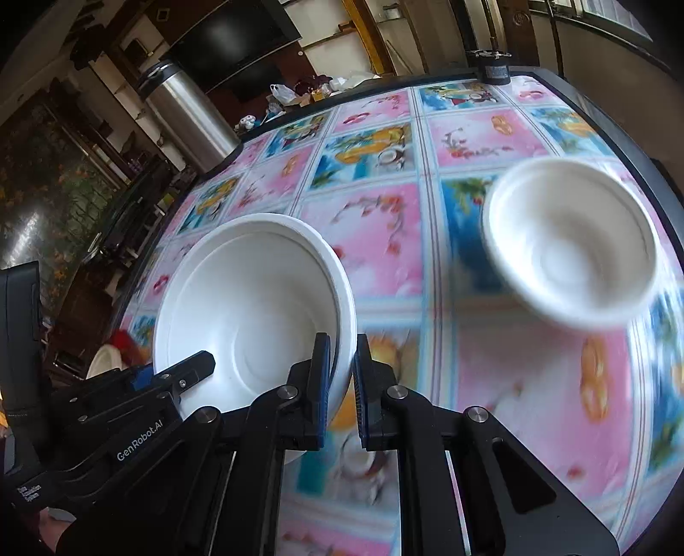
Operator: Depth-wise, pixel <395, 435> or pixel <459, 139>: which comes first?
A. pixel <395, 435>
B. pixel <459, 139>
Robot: A
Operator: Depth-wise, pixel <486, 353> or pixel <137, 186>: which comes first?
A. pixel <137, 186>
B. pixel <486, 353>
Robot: B
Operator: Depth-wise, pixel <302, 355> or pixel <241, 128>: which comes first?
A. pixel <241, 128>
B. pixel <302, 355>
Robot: B
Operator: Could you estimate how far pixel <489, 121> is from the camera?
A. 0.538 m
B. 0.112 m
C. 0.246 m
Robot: C
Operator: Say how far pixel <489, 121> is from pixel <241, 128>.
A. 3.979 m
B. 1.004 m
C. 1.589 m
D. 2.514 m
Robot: D
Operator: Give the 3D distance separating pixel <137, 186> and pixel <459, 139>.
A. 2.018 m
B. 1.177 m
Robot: A
